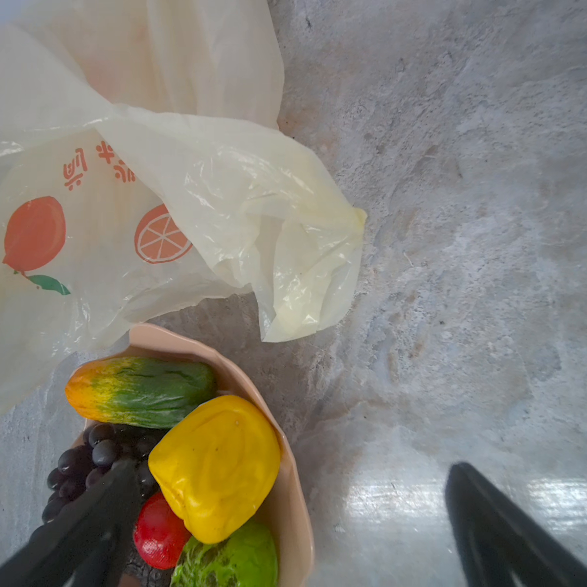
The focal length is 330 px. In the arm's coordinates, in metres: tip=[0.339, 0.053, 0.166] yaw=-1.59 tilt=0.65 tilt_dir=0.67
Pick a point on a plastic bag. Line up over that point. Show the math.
Plastic bag: at (59, 209)
Going straight down, the gripper lands at: (394, 375)
Gap right in the picture ~ -0.230 m
Gap up in the picture ~ 0.113 m
Picture right, in the arm's axes = (cos(yaw), sin(yaw)) = (cos(-1.59), sin(-1.59)) = (-0.019, -1.000)
Picture up, in the arm's axes = (-sin(yaw), cos(yaw)) = (1.000, -0.019)
Move = gap right * picture right + gap up * picture up = -0.230 * (-0.019, -1.000) + 0.113 * (1.000, -0.019) = (0.117, 0.228) m
New position = tip + move = (0.339, 0.053) + (0.117, 0.228) = (0.456, 0.281) m
Length of the move = sqrt(0.117**2 + 0.228**2) = 0.256 m
Already lined up (within 0.02 m)? 0.256 >= 0.02, so no
